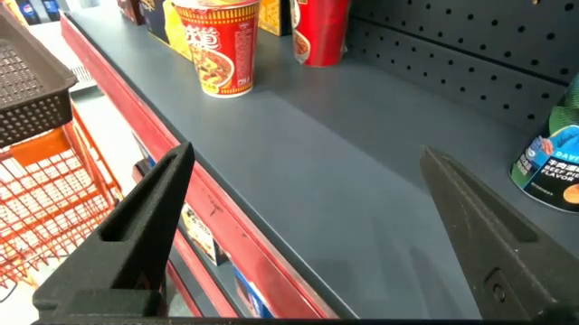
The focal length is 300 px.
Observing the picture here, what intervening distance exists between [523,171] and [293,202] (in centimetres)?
19.6

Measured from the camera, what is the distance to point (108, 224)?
0.262ft

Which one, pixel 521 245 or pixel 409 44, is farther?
pixel 409 44

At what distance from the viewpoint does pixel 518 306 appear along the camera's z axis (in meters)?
0.071

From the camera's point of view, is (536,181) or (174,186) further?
(536,181)

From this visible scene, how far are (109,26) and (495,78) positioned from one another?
1.839 feet

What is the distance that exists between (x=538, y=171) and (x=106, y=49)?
526mm

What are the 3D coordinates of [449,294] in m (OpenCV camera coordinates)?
(0.104, 0.087, 0.191)

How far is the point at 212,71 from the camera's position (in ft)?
1.049

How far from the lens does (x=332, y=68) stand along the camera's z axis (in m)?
0.383

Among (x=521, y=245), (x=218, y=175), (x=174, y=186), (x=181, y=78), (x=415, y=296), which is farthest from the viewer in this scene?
(x=181, y=78)

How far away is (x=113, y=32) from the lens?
0.462 meters

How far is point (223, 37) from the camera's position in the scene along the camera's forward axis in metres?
0.295

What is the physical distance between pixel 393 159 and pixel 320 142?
6.8cm

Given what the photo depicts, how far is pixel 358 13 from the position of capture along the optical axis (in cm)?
42.1

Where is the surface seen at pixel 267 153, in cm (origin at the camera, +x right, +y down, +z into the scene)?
(-1.9, -0.7, 27.1)

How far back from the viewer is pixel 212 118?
30.4 centimetres

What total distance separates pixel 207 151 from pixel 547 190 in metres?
0.287

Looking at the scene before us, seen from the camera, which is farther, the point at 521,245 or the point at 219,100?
the point at 219,100

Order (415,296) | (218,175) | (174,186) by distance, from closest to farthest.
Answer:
(174,186), (415,296), (218,175)

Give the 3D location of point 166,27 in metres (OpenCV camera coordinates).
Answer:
(-0.170, -0.189, 0.415)

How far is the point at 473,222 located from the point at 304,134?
8.27 inches

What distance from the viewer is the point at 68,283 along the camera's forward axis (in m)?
0.064
